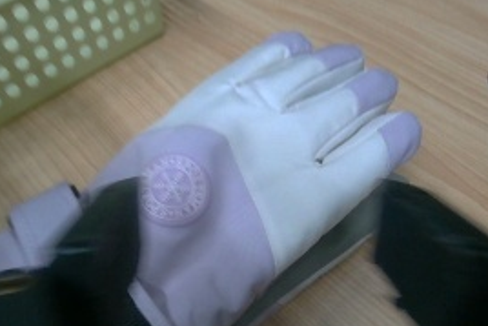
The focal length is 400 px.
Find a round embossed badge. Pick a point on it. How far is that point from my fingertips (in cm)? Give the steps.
Where the fingertips would meet: at (251, 212), depth ~ 11.2 cm
Round embossed badge: at (175, 183), depth ~ 15.5 cm
Forward = object depth - fingertip depth = 15.5 - 11.2 = 4.3 cm
Right of the fingertips ~ -2.6 cm
Down from the fingertips ~ -0.9 cm
Straight-line distance = sqrt(forward**2 + right**2 + down**2) = sqrt(4.3**2 + (-2.6)**2 + (-0.9)**2) = 5.1 cm
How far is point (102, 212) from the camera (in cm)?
8.4
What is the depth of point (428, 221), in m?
0.076
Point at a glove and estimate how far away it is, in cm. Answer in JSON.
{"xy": [270, 152], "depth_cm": 16.8}
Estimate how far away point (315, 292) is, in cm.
20.5
